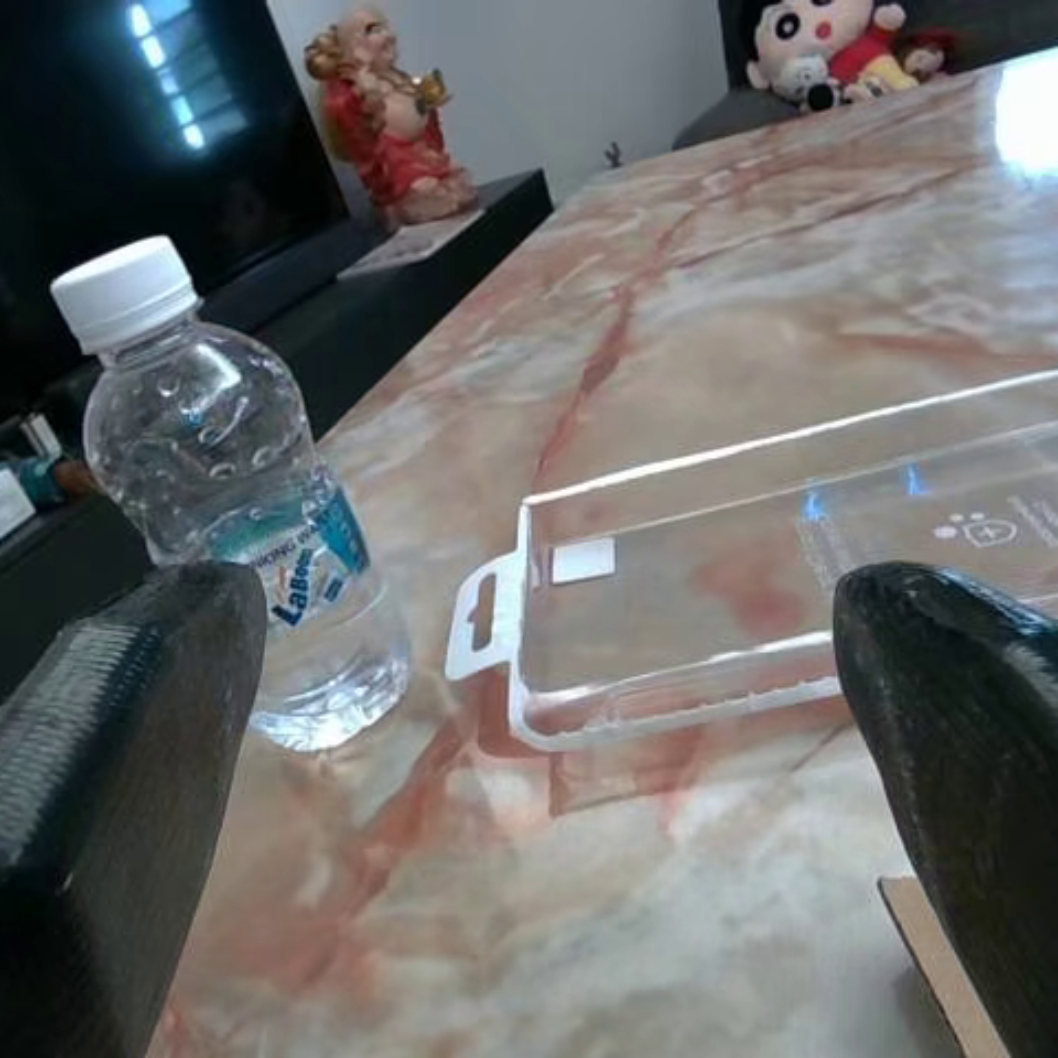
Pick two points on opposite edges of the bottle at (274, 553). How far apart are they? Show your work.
True span ≈ 13.0 cm
Edges: (91, 263), (379, 718)
Apparent span = sqrt((379 - 91)^2 + (718 - 263)^2) = 538 px
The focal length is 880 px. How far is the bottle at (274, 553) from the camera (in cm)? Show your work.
Depth = focal length * true span / apparent span = 880 * 13.0 / 538 = 21.3 cm
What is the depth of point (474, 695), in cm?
23.2
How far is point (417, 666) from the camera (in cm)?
25.1
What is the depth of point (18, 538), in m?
0.869
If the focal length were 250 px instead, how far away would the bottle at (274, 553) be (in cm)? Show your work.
Depth = focal length * true span / apparent span = 250 * 13.0 / 538 = 6.0 cm
